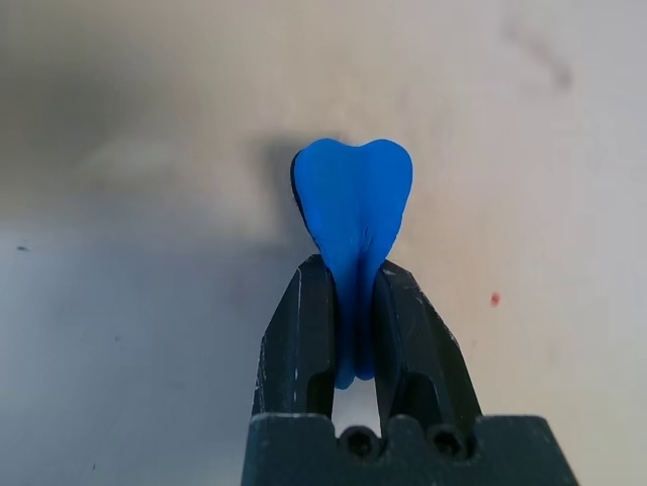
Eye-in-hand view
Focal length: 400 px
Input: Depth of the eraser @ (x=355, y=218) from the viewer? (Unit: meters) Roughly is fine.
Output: 0.11 m
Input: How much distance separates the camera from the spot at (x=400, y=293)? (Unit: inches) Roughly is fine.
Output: 4 in
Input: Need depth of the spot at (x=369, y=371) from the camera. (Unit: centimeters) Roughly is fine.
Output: 11 cm
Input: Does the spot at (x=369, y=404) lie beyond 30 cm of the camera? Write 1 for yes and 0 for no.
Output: 0
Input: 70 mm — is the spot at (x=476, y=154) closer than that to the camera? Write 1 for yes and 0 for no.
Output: 0
